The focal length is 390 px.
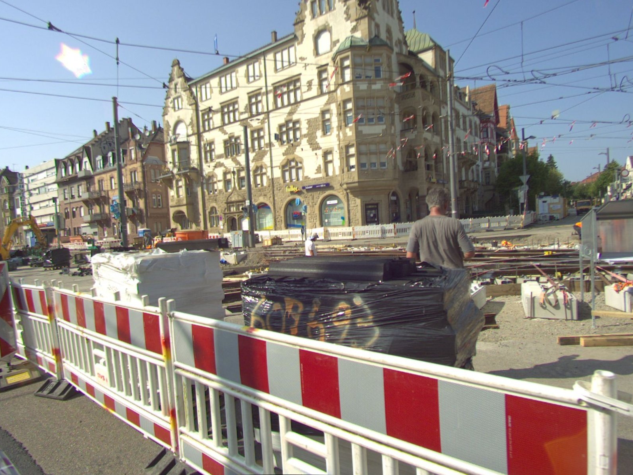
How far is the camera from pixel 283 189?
126 ft

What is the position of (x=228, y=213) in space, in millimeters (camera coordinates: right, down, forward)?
(-9858, -2529, 43216)

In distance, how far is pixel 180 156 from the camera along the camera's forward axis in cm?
4624

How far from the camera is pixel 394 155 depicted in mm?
33993

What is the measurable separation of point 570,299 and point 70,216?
76.3 metres

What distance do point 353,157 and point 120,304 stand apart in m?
26.5

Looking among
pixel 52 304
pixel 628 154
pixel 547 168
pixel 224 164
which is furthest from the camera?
pixel 547 168

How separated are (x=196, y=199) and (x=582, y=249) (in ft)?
141

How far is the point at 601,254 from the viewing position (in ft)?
22.5

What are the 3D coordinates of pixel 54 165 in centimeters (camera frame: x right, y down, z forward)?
(-4831, -1295, 6934)

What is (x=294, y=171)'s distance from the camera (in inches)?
1483

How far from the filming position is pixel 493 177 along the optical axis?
219ft

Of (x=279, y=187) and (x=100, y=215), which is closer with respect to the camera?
(x=279, y=187)

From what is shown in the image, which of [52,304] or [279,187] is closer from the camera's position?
[52,304]

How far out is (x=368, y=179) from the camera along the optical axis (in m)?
32.9

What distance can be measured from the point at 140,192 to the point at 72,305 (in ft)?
157

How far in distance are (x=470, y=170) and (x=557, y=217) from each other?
14.0 meters

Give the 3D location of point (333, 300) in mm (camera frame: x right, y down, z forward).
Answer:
(365, 1364, 8863)

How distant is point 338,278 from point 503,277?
4224 mm

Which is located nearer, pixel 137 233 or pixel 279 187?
pixel 279 187

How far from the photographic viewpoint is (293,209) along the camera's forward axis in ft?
127

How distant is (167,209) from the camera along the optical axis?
55885 millimetres

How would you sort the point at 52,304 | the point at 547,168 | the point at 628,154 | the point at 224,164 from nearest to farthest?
the point at 52,304 < the point at 628,154 < the point at 224,164 < the point at 547,168
